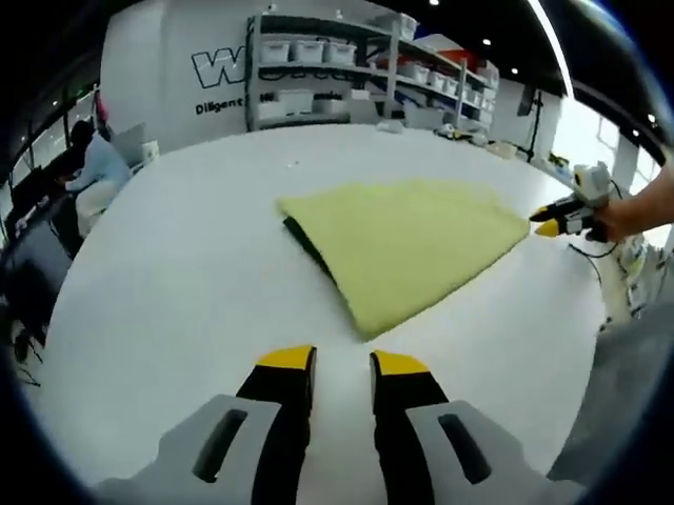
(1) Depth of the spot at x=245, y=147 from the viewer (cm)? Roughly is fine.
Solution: 58
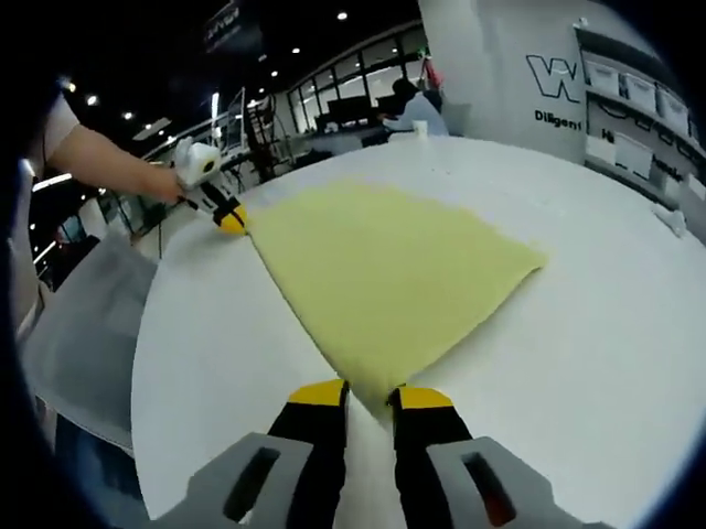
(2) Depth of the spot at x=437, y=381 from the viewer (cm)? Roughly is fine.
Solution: 13
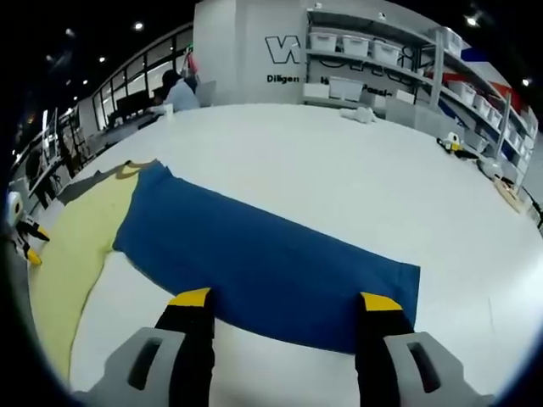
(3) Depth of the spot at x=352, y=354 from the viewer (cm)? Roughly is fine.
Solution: 8
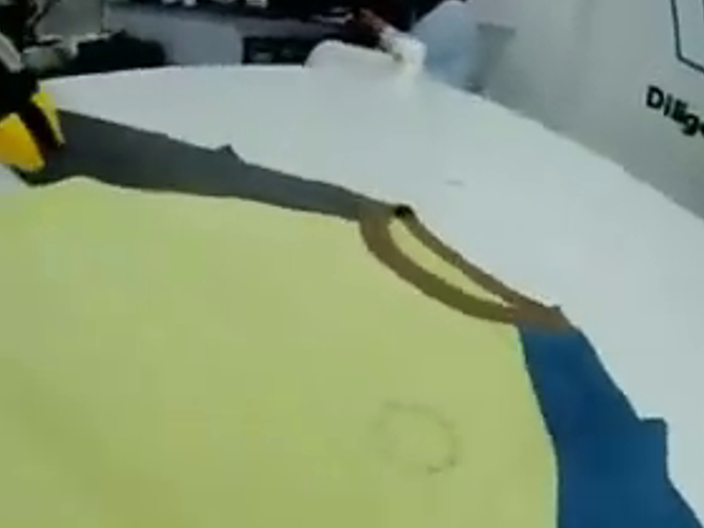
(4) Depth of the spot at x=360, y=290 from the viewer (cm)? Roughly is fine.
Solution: 26
